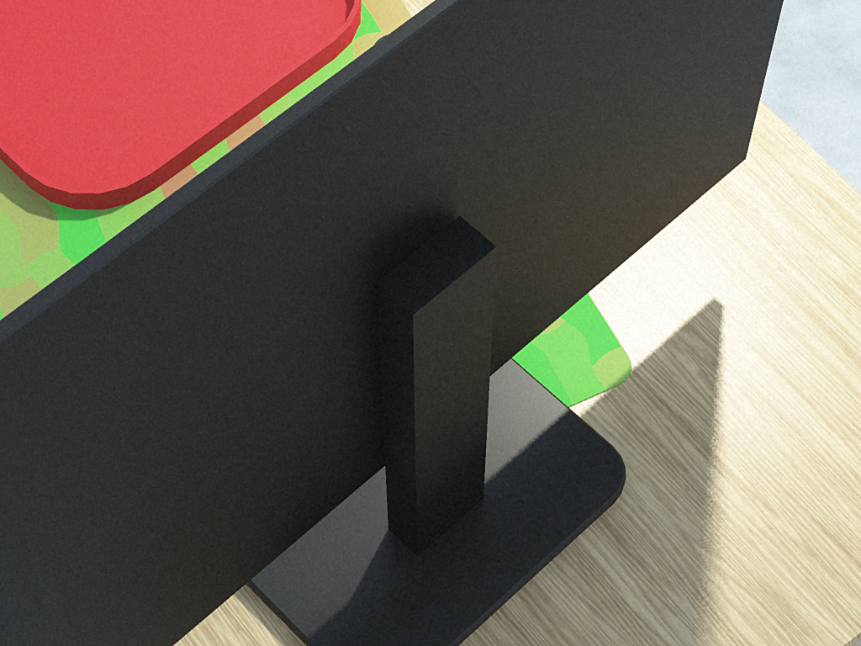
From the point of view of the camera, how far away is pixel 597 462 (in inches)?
44.58

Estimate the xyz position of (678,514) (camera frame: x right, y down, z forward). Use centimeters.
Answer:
(15.0, 11.5, 112.6)

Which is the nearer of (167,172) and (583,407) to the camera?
(583,407)

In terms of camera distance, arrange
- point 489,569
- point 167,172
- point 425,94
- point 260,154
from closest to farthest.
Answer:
point 260,154 < point 425,94 < point 489,569 < point 167,172

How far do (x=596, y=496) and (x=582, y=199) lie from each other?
207 mm

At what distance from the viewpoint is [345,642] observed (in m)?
1.072

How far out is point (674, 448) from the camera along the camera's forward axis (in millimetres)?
1150

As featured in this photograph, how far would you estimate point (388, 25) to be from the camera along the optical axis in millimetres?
1326

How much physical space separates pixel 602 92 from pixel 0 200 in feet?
1.606

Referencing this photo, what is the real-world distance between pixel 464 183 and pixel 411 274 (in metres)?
0.050

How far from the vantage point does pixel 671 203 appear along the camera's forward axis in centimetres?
110.8

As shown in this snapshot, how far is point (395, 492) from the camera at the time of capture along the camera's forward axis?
1055 millimetres

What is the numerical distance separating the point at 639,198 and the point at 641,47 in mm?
149

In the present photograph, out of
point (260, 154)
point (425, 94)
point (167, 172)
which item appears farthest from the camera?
point (167, 172)

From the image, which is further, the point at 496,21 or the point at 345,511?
the point at 345,511

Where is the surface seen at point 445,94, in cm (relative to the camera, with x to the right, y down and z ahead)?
(0.6, -9.9, 81.2)

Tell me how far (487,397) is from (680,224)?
28.2 cm

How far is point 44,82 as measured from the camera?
1.296m

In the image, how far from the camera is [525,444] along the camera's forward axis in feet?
3.736

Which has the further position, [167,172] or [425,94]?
[167,172]

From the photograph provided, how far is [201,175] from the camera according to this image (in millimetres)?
722

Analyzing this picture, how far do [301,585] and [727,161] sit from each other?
0.361m

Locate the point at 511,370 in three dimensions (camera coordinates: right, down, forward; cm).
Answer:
(5.1, 3.0, 116.6)
